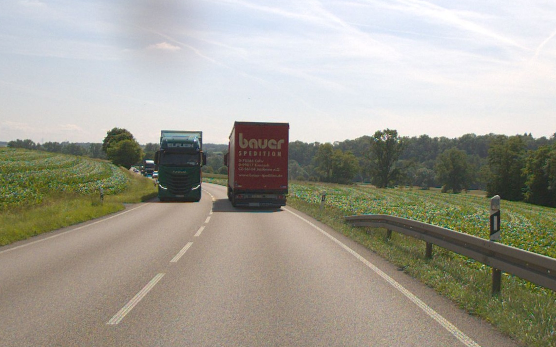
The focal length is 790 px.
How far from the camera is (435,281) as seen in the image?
36.5 ft

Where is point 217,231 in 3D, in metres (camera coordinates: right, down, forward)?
(-1.69, 1.54, 21.97)

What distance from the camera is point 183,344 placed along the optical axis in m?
7.15

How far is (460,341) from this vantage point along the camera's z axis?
7.36 metres

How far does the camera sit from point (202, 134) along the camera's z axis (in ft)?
165

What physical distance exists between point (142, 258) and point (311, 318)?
6.76 m

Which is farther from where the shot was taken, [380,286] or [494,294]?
[380,286]

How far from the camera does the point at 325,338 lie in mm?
7464

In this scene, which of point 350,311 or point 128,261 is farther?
point 128,261

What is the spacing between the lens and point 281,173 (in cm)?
3607

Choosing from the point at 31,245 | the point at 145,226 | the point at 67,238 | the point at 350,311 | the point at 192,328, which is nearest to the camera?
the point at 192,328

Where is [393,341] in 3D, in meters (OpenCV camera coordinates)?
(1.09, 1.52, 7.40)

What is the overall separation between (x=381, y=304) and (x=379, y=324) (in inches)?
52.9

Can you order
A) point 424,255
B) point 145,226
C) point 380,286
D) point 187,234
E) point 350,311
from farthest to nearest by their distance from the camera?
point 145,226 > point 187,234 > point 424,255 > point 380,286 > point 350,311

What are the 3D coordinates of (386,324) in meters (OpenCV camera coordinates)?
(1.12, 1.49, 8.08)

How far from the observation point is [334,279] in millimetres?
11567

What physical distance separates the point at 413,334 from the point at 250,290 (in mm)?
3365

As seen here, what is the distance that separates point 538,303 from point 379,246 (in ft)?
26.4

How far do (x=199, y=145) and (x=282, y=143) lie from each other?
1261 cm

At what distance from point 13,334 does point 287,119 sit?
28.4 metres

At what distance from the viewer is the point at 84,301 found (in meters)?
9.68

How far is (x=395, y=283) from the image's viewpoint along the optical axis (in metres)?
11.2

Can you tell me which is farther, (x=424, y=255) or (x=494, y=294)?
(x=424, y=255)
